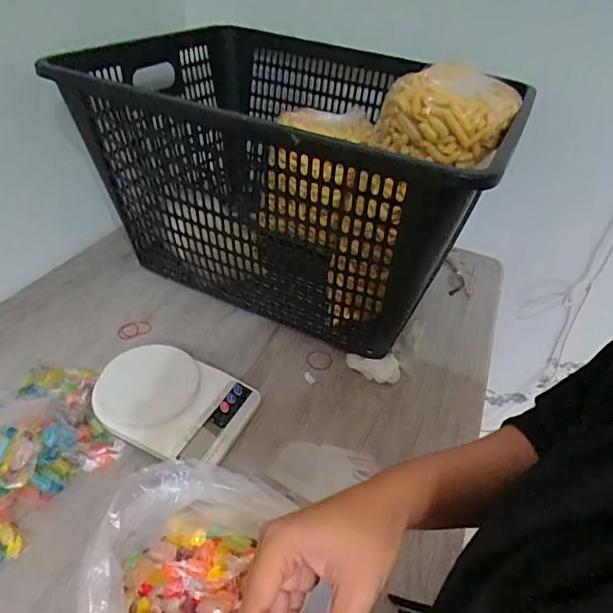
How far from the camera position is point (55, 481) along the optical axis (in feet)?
1.531

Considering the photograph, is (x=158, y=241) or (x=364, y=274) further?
(x=158, y=241)

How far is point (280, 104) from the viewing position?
2.879ft

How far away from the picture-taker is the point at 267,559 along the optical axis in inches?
9.27

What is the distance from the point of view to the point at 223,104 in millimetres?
932

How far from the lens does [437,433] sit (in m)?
0.585

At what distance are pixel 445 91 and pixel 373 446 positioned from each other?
0.412 m

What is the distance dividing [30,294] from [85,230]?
0.500 ft

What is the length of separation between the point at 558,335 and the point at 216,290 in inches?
29.13

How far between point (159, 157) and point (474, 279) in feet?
1.824

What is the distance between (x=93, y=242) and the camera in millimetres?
822

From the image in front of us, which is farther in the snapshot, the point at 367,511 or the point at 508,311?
the point at 508,311

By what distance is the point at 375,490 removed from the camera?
0.285 meters

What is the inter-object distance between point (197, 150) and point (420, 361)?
1.330ft

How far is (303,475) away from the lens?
1.601 ft

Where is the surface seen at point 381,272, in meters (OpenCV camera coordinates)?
(0.085, -0.039, 0.522)

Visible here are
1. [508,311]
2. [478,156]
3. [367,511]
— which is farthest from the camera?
[508,311]

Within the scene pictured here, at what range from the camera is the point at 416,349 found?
663mm

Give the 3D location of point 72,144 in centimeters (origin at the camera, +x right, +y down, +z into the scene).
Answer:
(-36.4, -25.2, 71.0)

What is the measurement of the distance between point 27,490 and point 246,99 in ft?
2.481

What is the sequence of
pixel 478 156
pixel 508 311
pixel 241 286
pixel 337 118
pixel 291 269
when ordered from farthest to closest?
pixel 508 311
pixel 337 118
pixel 241 286
pixel 291 269
pixel 478 156

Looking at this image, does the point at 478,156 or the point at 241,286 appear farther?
the point at 241,286

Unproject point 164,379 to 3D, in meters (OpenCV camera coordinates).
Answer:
(-0.170, 0.088, 0.547)
